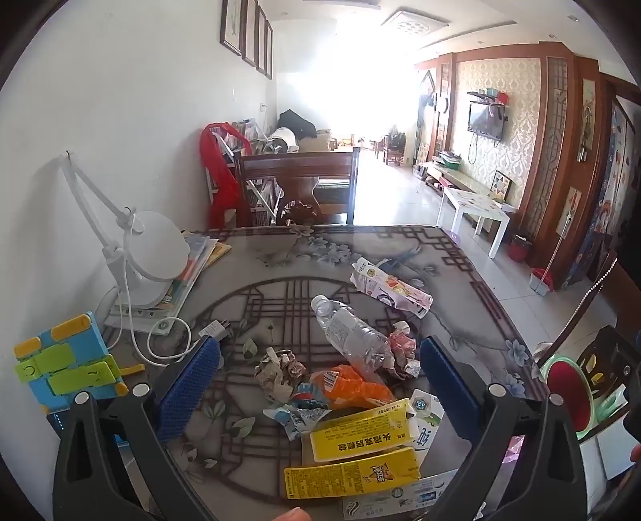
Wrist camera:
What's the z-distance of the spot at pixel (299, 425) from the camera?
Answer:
9.3 in
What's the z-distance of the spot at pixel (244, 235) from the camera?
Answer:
26.6 in
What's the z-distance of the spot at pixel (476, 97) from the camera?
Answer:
88.3 in
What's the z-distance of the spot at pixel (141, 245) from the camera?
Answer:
15.0 in
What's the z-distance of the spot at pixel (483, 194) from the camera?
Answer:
91.4 in
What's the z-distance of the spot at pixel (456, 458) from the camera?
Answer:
8.7 in
